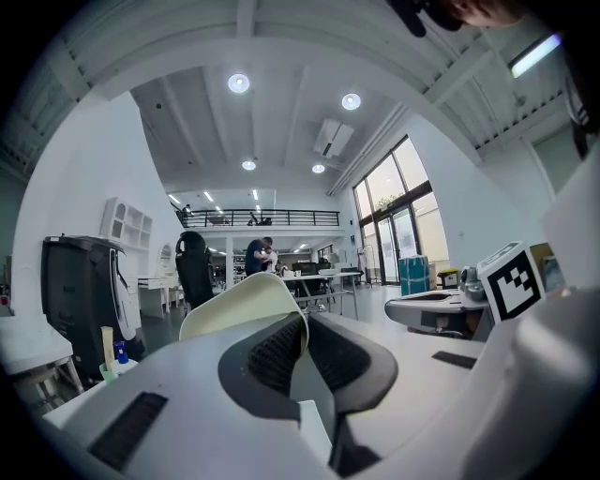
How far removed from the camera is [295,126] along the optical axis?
430.3cm

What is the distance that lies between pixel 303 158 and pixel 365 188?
301.3cm

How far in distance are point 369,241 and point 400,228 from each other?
1.51m

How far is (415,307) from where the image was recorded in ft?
0.43

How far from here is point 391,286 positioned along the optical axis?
403.7 centimetres

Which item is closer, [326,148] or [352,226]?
[326,148]

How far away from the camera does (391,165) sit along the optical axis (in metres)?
3.92

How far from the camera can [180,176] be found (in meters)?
5.34

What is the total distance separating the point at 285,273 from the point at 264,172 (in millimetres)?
5909

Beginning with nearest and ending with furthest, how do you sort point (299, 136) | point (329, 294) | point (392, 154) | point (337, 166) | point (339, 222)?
point (329, 294)
point (392, 154)
point (299, 136)
point (337, 166)
point (339, 222)

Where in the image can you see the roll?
(243, 297)

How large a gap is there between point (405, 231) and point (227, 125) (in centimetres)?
718.7

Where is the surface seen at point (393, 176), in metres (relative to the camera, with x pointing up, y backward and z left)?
(2.127, -3.923, -3.005)

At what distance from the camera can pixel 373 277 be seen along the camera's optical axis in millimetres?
4970

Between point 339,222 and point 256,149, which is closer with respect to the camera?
point 256,149

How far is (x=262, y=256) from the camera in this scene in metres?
2.42

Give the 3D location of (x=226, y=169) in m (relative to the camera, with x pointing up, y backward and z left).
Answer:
(3.451, -5.854, 3.564)

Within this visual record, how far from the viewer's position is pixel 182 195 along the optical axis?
20.558 feet
